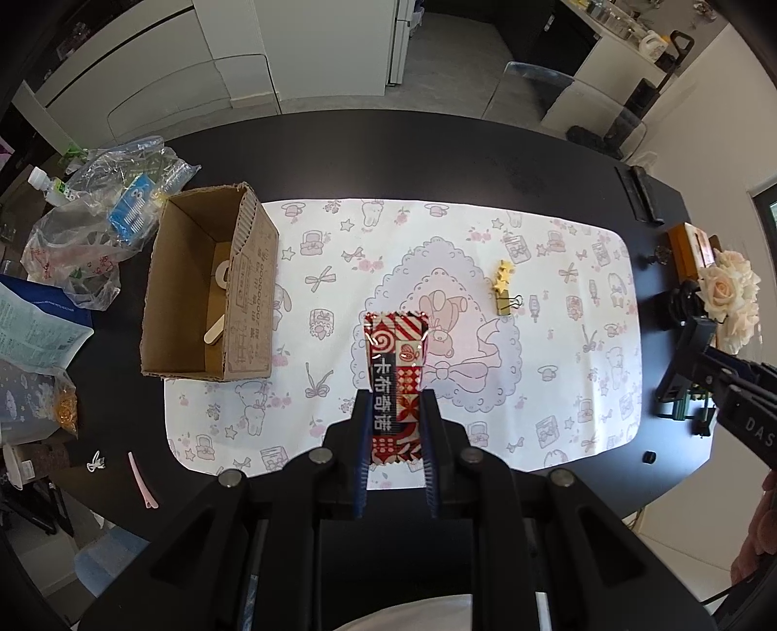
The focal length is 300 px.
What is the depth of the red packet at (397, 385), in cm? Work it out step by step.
Physical span ≈ 6.5 cm
Edges: (396, 311), (399, 462)
Span in pixels = √((399 − 396)² + (462 − 311)²) = 151 px
Distance = focal length × physical span ÷ span in pixels = 300 × 6.5 ÷ 151 = 12.9 cm
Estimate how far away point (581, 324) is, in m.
0.406
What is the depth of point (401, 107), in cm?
131.0
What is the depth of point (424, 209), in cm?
41.0
